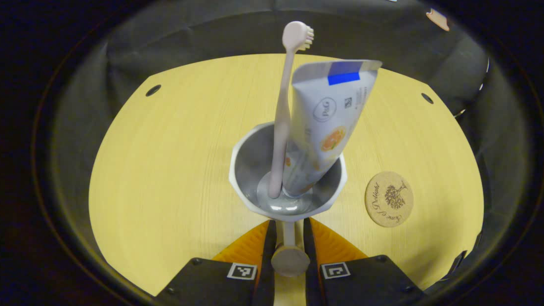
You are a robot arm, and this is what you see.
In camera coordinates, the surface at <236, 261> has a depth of 8 centimetres.
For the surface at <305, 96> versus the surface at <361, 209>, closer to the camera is the surface at <305, 96>.
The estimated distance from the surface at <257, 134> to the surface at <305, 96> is 7 centimetres.
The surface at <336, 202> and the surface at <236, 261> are 16 centimetres apart.
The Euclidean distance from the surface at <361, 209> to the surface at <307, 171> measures 15 centimetres.
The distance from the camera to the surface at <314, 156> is 9 centimetres.
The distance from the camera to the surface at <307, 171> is 10 centimetres.
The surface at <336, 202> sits 19 centimetres from the camera.
